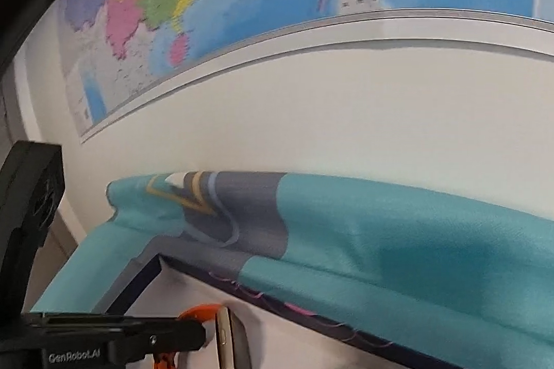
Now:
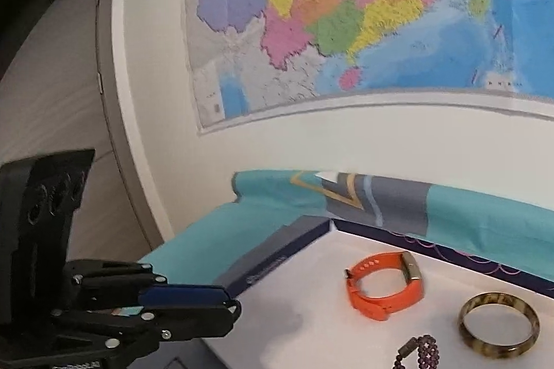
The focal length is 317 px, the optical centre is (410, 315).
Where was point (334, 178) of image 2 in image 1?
[181, 182]
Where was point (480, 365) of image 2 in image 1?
out of view
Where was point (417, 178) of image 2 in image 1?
[269, 167]
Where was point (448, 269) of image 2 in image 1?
[288, 330]
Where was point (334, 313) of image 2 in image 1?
out of view
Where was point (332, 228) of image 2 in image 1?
[163, 266]
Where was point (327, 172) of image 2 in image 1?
[177, 173]
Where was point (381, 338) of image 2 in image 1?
out of view
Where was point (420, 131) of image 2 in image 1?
[259, 100]
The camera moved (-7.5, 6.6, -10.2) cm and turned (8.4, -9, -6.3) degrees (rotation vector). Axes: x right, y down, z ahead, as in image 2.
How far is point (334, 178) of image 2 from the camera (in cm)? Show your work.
Same point in image 1: (181, 182)
Lens distortion: too large to triangulate
Depth by eye ≈ 39.4 cm
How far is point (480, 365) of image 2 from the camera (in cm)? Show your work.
Same point in image 1: out of view, so can't triangulate
Depth by eye ≈ 20.8 cm
